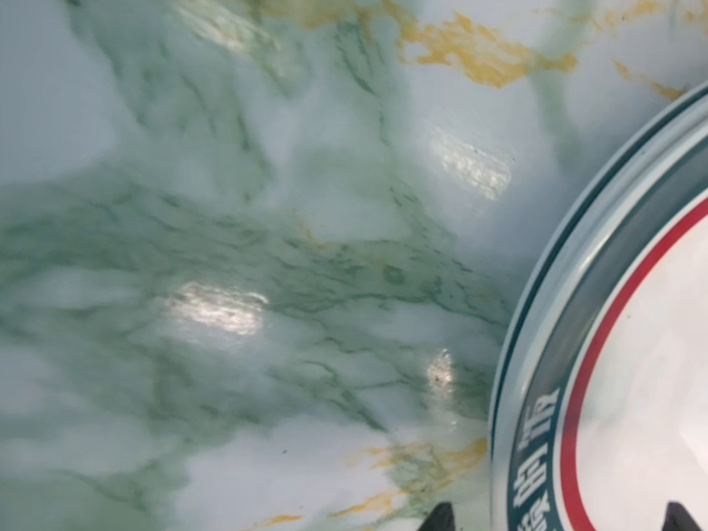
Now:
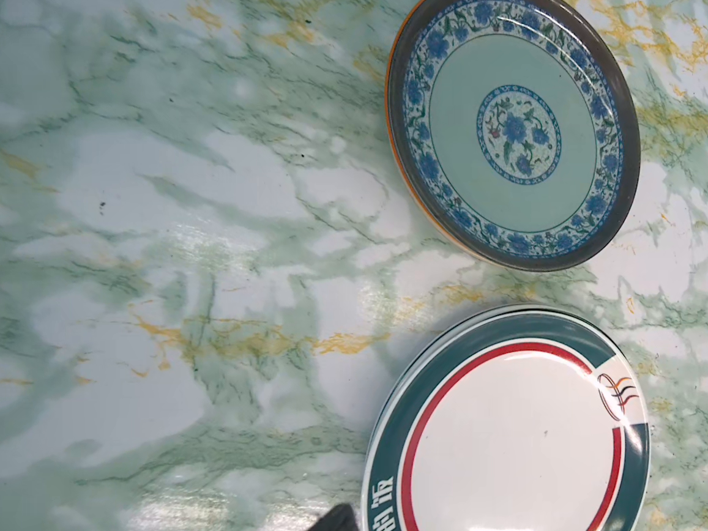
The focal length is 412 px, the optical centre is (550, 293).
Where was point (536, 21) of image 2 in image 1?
out of view
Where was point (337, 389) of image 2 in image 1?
[454, 174]
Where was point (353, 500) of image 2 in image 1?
[458, 406]
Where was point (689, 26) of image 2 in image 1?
out of view
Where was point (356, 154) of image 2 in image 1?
out of view
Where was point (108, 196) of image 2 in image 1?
out of view
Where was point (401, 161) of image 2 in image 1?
out of view
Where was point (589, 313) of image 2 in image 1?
out of view
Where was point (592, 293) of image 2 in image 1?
out of view
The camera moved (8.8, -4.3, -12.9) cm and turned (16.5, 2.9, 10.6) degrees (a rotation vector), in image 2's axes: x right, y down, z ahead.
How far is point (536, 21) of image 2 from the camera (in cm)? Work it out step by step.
In image 1: out of view, so can't triangulate
Depth by eye ≈ 23.9 cm
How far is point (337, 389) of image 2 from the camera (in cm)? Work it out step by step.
In image 1: (454, 174)
Lens distortion: small, but non-square pixels can throw off triangulation
Depth by eye ≈ 22.4 cm
